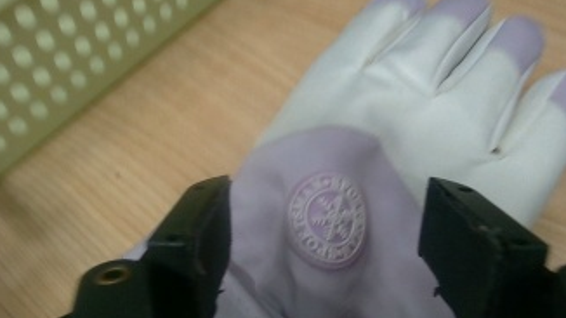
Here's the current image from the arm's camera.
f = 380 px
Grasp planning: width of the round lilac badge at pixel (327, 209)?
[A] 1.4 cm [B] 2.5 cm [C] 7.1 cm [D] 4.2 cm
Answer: [B]
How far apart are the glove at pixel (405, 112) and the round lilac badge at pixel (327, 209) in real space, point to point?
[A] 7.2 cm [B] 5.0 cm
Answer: [B]
